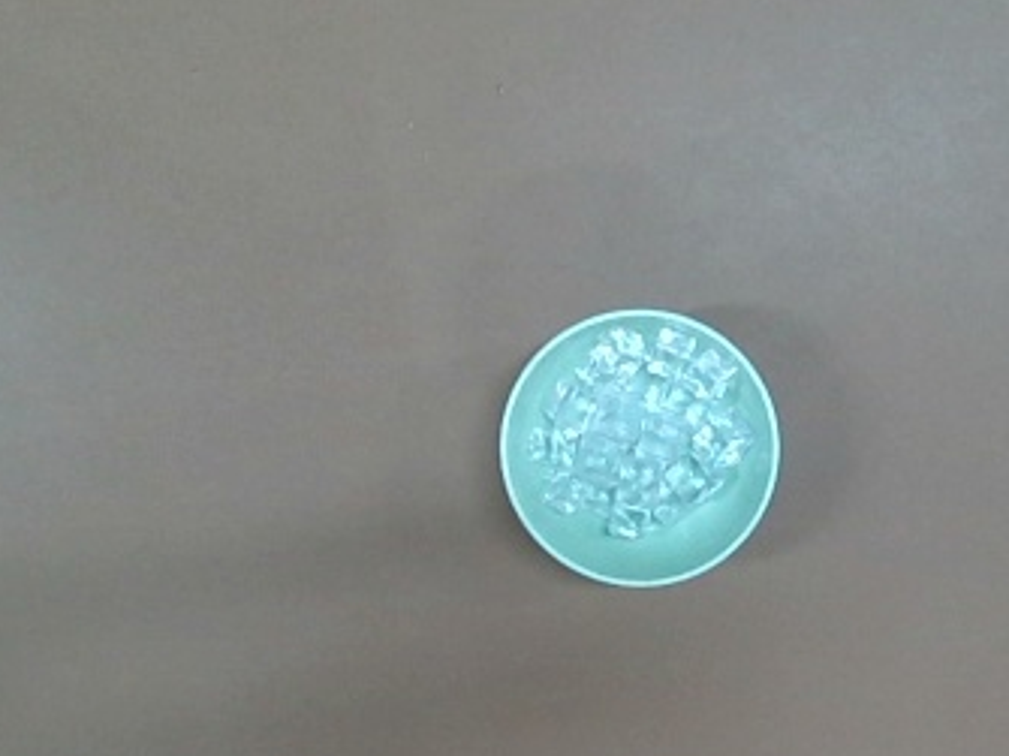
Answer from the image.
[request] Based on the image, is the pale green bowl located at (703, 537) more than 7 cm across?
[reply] yes
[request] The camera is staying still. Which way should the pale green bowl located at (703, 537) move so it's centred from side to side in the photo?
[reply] left
